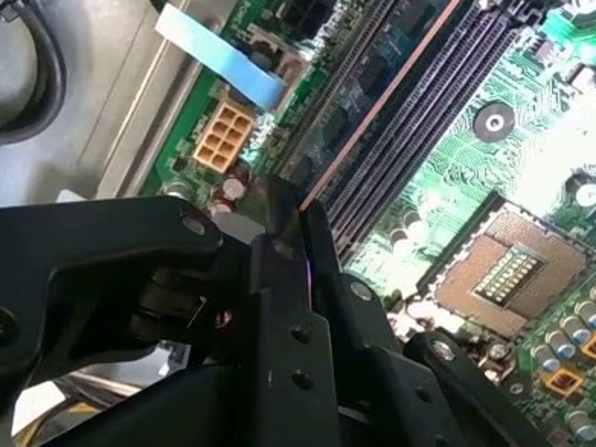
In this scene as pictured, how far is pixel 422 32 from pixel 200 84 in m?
0.062

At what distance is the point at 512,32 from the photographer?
0.530 ft

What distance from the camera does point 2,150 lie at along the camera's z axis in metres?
0.189

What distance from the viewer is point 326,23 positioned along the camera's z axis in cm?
16.1

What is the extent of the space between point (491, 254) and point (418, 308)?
1.19 inches

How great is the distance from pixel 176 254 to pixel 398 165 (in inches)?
3.70

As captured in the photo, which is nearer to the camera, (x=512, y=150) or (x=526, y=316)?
(x=512, y=150)

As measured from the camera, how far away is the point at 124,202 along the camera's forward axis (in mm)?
106

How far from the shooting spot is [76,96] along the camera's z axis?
183mm

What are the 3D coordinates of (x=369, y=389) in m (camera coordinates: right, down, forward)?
(0.011, 0.026, 0.094)

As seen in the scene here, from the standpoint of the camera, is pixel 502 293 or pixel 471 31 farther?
pixel 502 293

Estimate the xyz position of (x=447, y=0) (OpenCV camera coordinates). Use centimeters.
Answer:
(3.8, -5.6, 15.6)

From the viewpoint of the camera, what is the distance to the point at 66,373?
0.314 feet

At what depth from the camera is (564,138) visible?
0.182 m

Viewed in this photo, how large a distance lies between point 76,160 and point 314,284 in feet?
0.347

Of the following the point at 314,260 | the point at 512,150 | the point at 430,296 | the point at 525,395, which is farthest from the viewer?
the point at 525,395

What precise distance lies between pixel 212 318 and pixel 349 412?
3.2cm

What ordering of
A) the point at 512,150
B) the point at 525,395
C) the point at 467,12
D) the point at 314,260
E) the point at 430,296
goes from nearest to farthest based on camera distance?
the point at 314,260, the point at 467,12, the point at 512,150, the point at 430,296, the point at 525,395

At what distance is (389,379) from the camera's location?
0.092 m

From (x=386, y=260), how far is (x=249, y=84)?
0.261ft

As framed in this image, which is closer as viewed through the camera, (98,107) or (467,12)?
(467,12)

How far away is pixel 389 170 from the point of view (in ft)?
0.584

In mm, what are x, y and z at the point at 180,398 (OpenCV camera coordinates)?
(-16, 23, 79)
